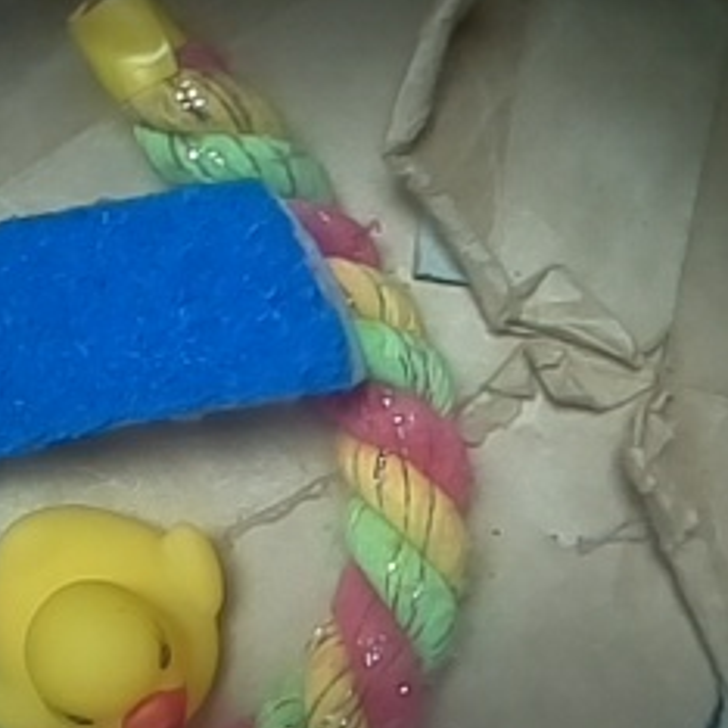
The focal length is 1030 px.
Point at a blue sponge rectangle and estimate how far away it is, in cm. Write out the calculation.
Position in the image: (17, 337)
Edges: (45, 216), (89, 433)
Span in pixels = √((89 - 45)² + (433 - 216)²) = 221 px
Physical span ≈ 2.6 cm
Depth = focal length × physical span / span in pixels = 1030 × 2.6 / 221 = 12.1 cm
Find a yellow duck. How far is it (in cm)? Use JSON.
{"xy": [98, 602], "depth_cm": 12.6}
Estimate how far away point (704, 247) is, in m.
0.148
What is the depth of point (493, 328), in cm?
14.9
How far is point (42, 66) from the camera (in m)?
0.147
